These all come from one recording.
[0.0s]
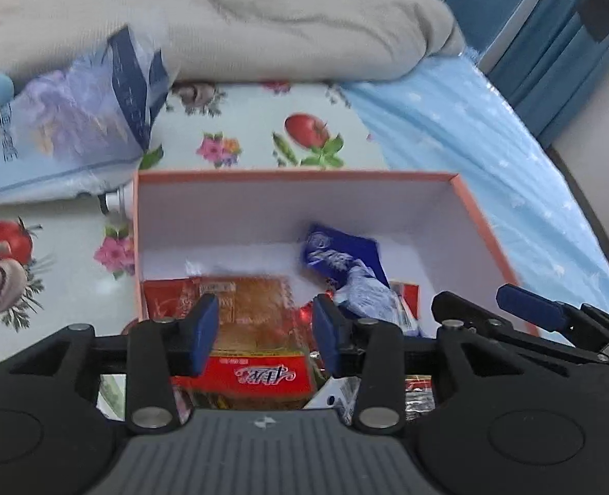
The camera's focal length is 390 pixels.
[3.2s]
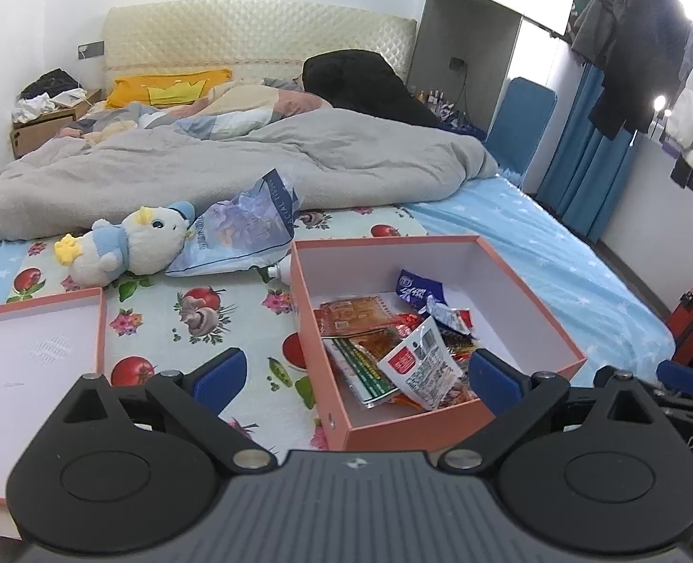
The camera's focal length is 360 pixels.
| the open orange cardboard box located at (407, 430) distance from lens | 13 inches |
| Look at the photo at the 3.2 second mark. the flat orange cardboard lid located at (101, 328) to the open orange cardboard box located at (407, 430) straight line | 17 inches |
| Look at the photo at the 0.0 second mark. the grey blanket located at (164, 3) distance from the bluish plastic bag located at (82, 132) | 14 inches |
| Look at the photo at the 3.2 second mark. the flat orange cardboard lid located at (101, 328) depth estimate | 17 inches |
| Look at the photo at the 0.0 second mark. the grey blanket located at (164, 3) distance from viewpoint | 20 inches |
